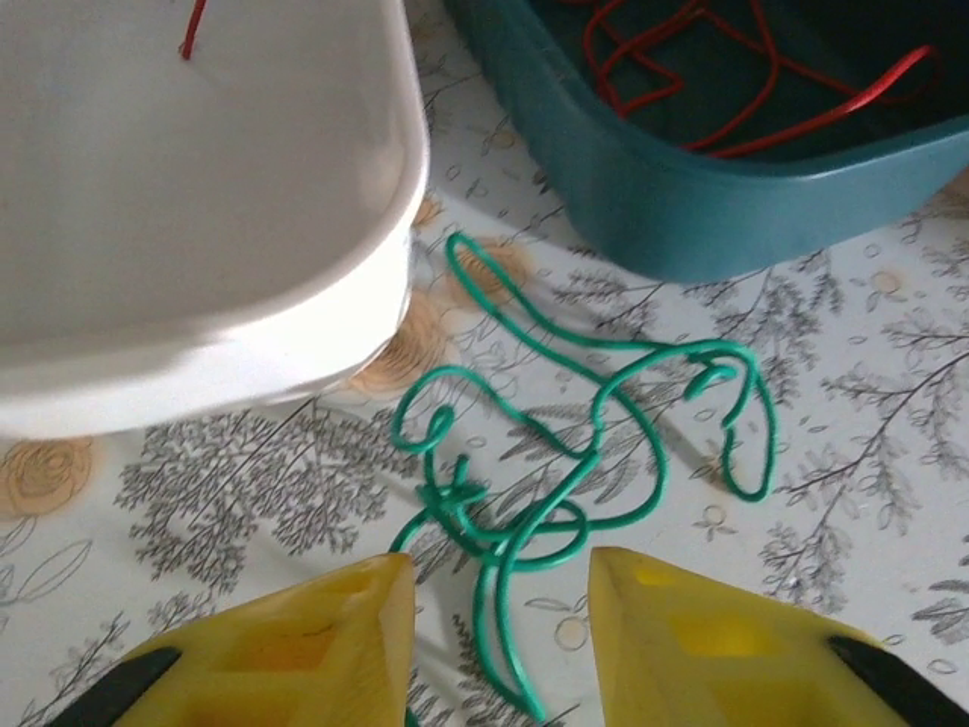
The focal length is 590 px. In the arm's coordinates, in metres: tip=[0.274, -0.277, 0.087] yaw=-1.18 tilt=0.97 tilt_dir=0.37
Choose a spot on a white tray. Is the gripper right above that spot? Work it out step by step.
White tray: pixel (227, 227)
Going straight down, the gripper lands at: (493, 626)
Gap right in the image ≈ -0.093 m
Gap up in the image ≈ 0.130 m
Image right, in the arm's axes = (cos(yaw), sin(yaw)) = (cos(-1.18), sin(-1.18)) = (0.381, -0.925)
Image up, in the arm's axes = (-sin(yaw), cos(yaw)) = (0.925, 0.381)
Move = gap right × image right + gap up × image up = -0.093 × (0.381, -0.925) + 0.130 × (0.925, 0.381) = (0.085, 0.136) m
New position = tip + move = (0.274, -0.277) + (0.085, 0.136) = (0.359, -0.141) m
Distance to move = √(0.085² + 0.136²) = 0.160 m
Lined up (within 0.02 m)? 0.160 ≥ 0.02, so no
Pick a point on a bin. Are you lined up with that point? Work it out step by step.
Bin: pixel (712, 212)
Going straight down, the gripper lands at: (493, 626)
Gap right in the image ≈ 0.056 m
Gap up in the image ≈ 0.092 m
Image right, in the arm's axes = (cos(yaw), sin(yaw)) = (cos(-1.18), sin(-1.18)) = (0.381, -0.925)
Image up, in the arm's axes = (-sin(yaw), cos(yaw)) = (0.925, 0.381)
Move = gap right × image right + gap up × image up = 0.056 × (0.381, -0.925) + 0.092 × (0.925, 0.381) = (0.106, -0.017) m
New position = tip + move = (0.274, -0.277) + (0.106, -0.017) = (0.380, -0.294) m
Distance to move = √(0.106² + (-0.017)²) = 0.107 m
Lined up (within 0.02 m)? 0.107 ≥ 0.02, so no
